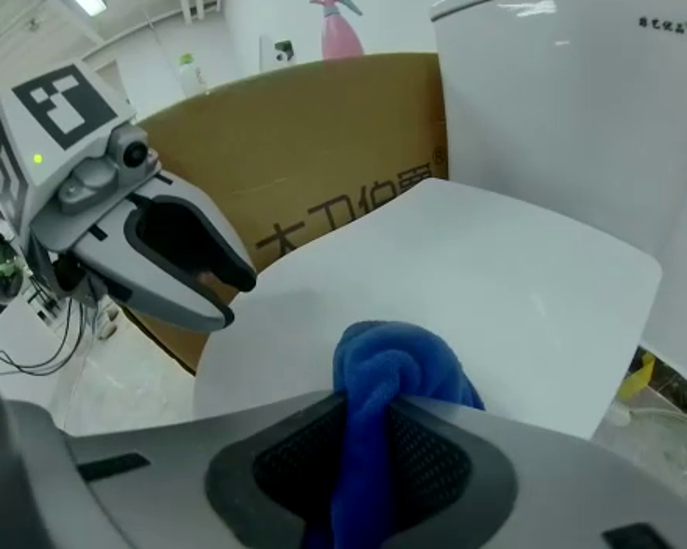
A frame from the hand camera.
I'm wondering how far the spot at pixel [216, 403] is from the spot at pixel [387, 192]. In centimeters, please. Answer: 38.6 cm.
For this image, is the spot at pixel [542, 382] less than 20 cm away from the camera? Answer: Yes.
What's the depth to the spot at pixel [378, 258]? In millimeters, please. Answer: 277 mm.
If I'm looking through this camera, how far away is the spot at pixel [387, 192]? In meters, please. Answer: 0.397 m.
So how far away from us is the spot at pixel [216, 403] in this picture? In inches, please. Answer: 7.6 in.
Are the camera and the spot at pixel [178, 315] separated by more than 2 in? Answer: Yes.
